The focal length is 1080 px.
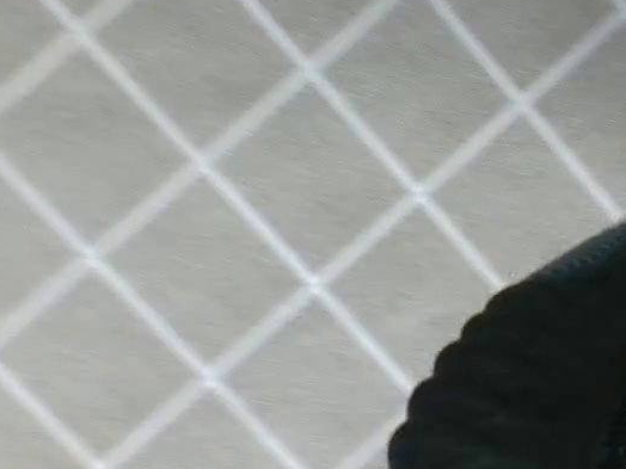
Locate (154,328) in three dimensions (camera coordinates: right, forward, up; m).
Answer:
(-0.045, 0.317, -0.027)

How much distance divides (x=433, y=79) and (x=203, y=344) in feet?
0.33

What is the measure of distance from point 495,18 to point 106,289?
0.14 meters

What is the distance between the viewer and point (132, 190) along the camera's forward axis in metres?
0.31

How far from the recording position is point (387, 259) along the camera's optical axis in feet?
1.04

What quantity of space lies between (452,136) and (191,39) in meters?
0.08

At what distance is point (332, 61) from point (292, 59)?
0.01 m

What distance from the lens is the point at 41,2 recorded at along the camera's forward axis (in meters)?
0.31

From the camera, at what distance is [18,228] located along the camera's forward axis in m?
0.31

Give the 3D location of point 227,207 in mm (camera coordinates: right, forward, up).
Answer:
(-24, 315, 8)

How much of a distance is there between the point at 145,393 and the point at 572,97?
0.15 metres

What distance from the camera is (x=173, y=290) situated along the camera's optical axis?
31.7cm

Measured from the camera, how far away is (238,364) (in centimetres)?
31.8

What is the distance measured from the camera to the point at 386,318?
0.32m

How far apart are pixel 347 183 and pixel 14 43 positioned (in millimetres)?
97

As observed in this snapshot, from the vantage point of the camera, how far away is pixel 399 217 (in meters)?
0.32

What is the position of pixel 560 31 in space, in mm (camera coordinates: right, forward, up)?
(72, 312, 59)

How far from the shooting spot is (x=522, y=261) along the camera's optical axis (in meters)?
0.32
